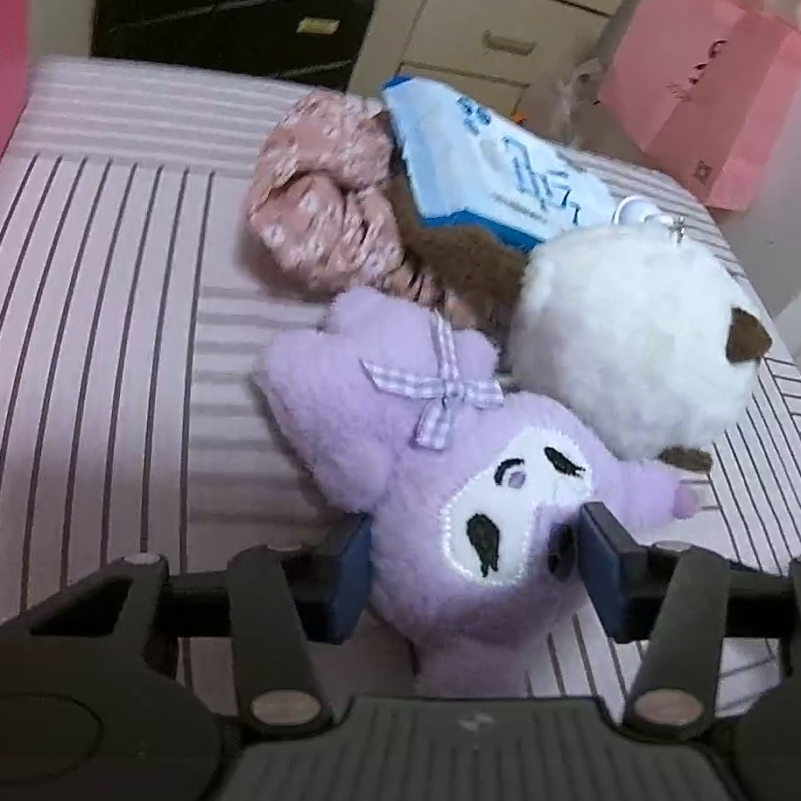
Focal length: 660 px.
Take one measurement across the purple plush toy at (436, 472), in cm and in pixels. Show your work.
True span ≈ 10.0 cm
Endpoints: (291, 332), (577, 607)
Span in the image = √((577 − 291)² + (607 − 332)²) = 397 px
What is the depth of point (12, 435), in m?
0.14
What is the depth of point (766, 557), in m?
0.23
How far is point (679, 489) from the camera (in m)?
0.19
